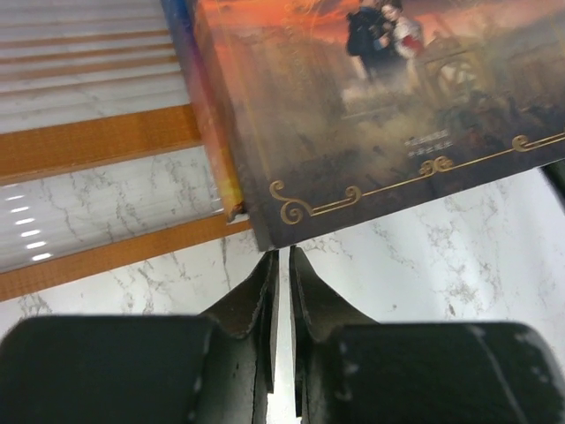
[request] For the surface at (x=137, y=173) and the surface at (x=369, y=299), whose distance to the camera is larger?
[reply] the surface at (x=369, y=299)
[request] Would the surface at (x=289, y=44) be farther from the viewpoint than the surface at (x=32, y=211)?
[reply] no
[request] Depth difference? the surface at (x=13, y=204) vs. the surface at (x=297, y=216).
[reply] ~145 mm
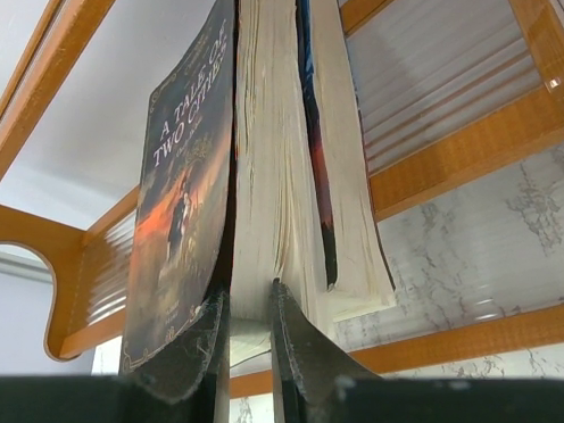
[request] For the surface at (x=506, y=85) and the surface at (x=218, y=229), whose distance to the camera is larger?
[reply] the surface at (x=506, y=85)
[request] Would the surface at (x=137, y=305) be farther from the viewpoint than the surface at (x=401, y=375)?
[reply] no
